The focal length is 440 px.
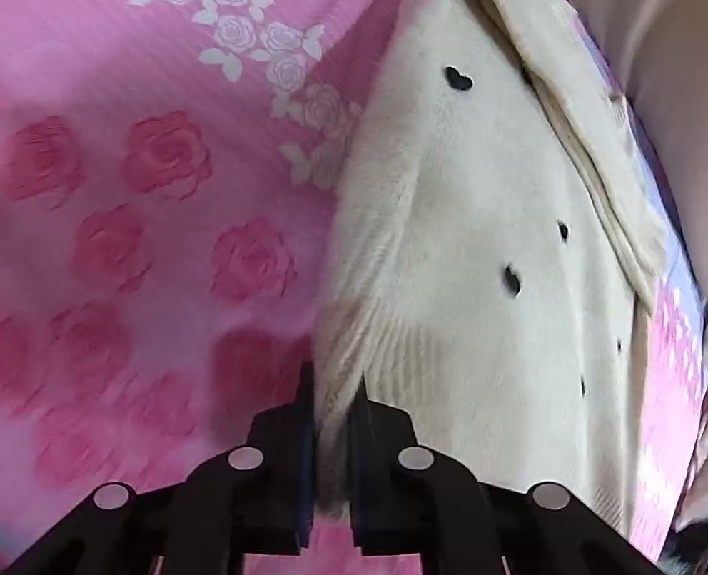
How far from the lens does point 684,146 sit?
1.720ft

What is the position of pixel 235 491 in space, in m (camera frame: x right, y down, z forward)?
(-0.022, 0.039, 0.075)

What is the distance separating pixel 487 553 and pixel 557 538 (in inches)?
0.60

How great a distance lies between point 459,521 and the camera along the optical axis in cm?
6.7

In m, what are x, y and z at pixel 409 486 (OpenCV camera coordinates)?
(0.011, 0.040, 0.081)

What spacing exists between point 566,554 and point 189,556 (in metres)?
0.064

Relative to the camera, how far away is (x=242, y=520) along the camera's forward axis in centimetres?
7.1

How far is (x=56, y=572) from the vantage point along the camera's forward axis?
0.167 feet

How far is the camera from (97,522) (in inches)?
2.47

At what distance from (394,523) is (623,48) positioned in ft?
2.297

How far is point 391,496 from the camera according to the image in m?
0.079

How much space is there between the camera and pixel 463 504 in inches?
2.82

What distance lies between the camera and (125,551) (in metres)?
0.061
